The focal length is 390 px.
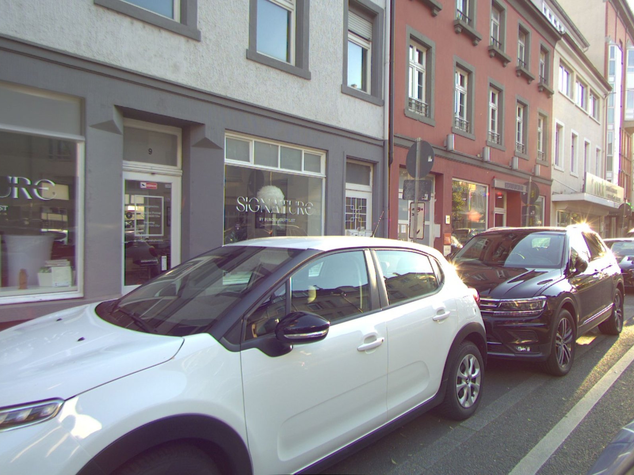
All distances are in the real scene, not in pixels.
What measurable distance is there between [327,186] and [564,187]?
15.3m

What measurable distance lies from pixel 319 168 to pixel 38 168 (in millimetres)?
6602

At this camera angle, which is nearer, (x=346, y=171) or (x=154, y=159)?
(x=154, y=159)

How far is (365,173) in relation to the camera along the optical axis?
953cm

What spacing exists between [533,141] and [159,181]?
14.9 metres

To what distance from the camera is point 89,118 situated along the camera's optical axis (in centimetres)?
517

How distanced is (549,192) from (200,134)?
1617 centimetres

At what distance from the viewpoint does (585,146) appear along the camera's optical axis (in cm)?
2072

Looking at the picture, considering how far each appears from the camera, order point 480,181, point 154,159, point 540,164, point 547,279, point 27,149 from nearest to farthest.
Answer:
point 547,279 < point 154,159 < point 27,149 < point 480,181 < point 540,164

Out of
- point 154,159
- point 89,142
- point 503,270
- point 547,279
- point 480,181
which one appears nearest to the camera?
point 547,279

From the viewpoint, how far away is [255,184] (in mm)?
10728

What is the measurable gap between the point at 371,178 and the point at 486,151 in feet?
18.0

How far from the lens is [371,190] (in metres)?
9.29

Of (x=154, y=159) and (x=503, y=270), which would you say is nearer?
(x=503, y=270)

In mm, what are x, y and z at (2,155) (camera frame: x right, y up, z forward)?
(-6963, 1751, 8743)

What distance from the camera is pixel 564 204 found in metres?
17.8

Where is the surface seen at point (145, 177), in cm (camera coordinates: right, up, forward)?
(-272, 92, 624)

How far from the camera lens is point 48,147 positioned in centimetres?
796

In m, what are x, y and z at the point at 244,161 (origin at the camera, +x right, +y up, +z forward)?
(-1.26, 1.27, 6.84)

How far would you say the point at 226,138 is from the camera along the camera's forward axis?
22.7 feet

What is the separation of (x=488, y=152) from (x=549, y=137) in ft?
21.5

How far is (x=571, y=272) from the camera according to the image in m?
4.55
